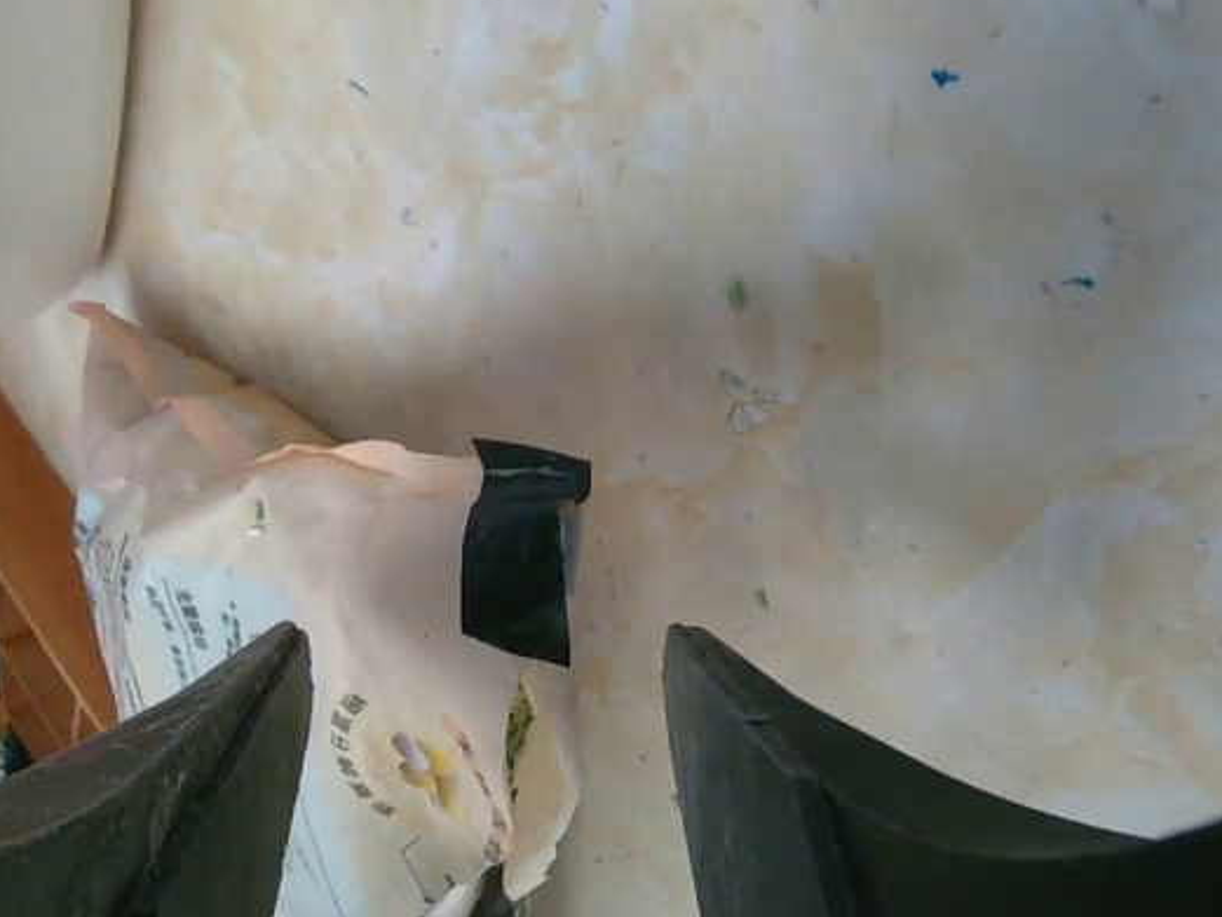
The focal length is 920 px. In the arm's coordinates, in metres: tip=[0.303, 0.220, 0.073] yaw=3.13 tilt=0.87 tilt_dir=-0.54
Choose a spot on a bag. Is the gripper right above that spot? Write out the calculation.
Bag: at (228, 524)
Where the gripper would land: (555, 605)
Offset right in the picture ~ -0.084 m
Offset up in the picture ~ -0.011 m, after correcting for the viewing angle (in raw pixels, the point is above the landing spot)
Picture right, in the arm's axes = (cos(yaw), sin(yaw)) = (cos(3.13), sin(3.13)) = (-1.000, 0.012)
Picture up, in the arm's axes = (-sin(yaw), cos(yaw)) = (-0.012, -1.000)
Move = offset right * picture right + offset up * picture up = -0.084 * (-1.000, 0.012) + (-0.011) * (-0.012, -1.000) = (0.084, 0.010) m
New position = tip + move = (0.303, 0.220) + (0.084, 0.010) = (0.387, 0.230) m
Length of the move = sqrt(0.084**2 + 0.010**2) = 0.085 m
Lined up (within 0.02 m)? 0.085 >= 0.02, so no
